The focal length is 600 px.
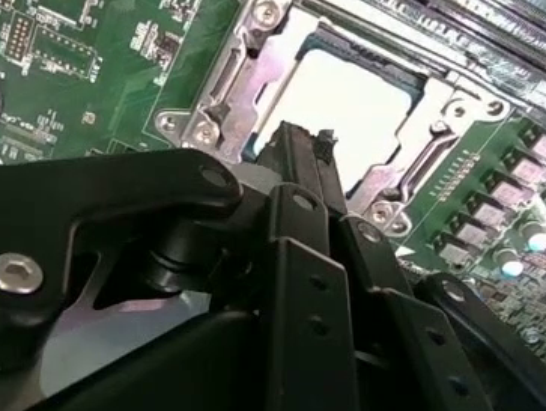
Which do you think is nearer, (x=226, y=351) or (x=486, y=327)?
(x=226, y=351)

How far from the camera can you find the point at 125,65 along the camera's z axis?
7.58 inches

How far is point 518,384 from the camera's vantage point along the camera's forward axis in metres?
0.10

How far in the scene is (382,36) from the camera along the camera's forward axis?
0.604 feet

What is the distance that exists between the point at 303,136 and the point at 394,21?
0.178 ft

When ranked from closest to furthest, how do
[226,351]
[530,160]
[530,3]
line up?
[226,351] < [530,3] < [530,160]

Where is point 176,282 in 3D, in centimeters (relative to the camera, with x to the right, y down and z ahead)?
(-1.8, 1.4, 10.8)

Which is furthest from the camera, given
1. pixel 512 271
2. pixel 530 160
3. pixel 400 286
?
pixel 512 271

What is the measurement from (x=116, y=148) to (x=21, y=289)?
14.8cm

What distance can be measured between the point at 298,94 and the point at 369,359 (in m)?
0.11

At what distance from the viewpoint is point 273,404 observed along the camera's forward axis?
0.07 meters

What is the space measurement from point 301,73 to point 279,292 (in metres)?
0.11

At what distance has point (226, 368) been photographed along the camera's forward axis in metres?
0.08

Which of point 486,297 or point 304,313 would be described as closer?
point 304,313

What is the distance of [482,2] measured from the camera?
0.18 m

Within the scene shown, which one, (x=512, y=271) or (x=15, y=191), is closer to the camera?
(x=15, y=191)

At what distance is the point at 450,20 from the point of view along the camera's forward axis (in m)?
0.18

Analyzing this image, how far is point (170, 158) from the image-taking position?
10.9 cm

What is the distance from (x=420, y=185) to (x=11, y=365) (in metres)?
0.17

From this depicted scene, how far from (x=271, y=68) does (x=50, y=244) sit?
0.12 m

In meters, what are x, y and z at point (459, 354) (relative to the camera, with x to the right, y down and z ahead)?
(0.028, 0.023, 0.092)

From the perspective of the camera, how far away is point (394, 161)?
204 millimetres

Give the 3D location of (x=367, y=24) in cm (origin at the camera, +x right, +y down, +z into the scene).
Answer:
(2.9, -5.5, 18.2)
